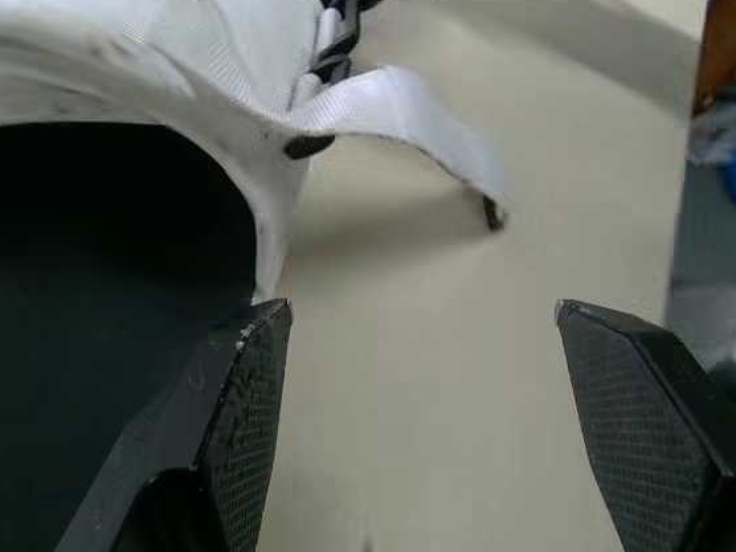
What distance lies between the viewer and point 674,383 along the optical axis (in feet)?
0.216

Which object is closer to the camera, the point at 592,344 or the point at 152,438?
the point at 152,438

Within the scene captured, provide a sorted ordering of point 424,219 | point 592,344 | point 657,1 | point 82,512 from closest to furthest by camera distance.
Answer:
point 82,512 < point 592,344 < point 424,219 < point 657,1

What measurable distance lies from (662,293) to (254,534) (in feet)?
0.654

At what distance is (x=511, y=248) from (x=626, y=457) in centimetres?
13.5

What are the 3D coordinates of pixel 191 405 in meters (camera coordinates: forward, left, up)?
(0.064, 0.022, -0.016)

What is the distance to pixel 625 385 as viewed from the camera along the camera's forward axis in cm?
7.5

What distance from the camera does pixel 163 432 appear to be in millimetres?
62

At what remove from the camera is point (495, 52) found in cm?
24.9

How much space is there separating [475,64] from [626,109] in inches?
3.34

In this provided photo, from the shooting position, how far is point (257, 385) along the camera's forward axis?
0.256 feet

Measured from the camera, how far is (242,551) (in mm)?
70

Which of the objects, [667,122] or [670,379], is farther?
[667,122]

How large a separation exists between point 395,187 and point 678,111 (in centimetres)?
18.0

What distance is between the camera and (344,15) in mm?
150

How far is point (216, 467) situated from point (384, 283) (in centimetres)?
12.3

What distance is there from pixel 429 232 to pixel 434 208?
11 millimetres

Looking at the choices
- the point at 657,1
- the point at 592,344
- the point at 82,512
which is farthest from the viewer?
the point at 657,1

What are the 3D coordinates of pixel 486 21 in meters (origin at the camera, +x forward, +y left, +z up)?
(0.256, -0.059, 0.126)

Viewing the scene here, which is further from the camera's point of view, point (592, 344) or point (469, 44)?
point (469, 44)

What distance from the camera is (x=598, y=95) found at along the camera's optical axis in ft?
0.849

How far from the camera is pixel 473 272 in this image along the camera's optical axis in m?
0.193

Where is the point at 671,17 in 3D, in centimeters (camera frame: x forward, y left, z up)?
(31.1, -18.6, 15.8)
